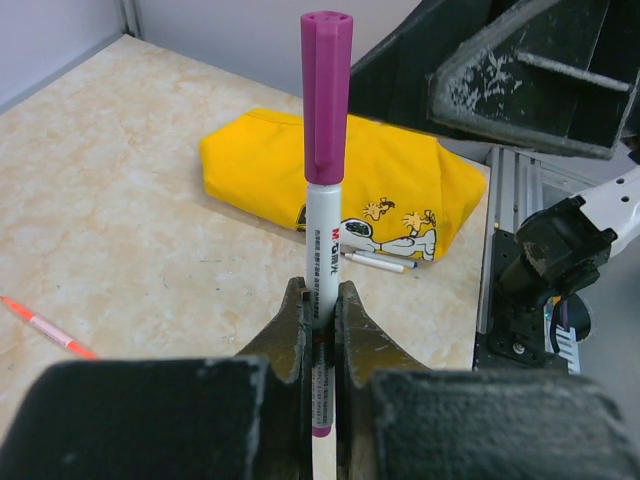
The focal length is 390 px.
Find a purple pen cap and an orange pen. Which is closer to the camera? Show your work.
Purple pen cap: at (327, 30), depth ≈ 8.4 cm
Orange pen: at (38, 322), depth ≈ 38.5 cm
Compare the depths: 8.4 < 38.5
Answer: purple pen cap
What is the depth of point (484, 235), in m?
0.576
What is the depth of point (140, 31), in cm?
75.4
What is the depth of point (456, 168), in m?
0.585
